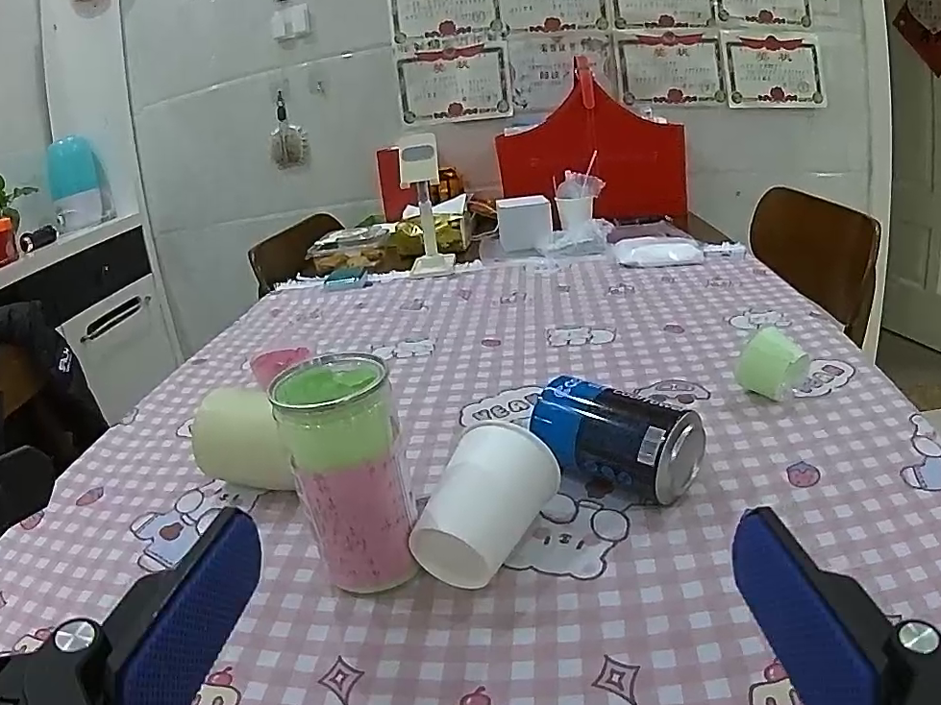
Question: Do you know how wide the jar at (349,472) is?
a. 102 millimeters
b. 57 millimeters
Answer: b

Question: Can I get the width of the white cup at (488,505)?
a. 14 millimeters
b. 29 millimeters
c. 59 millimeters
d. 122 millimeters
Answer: c

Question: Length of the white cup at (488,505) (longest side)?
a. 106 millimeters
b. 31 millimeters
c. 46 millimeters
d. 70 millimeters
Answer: a

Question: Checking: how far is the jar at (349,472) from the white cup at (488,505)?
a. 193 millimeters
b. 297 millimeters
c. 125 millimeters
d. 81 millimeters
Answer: d

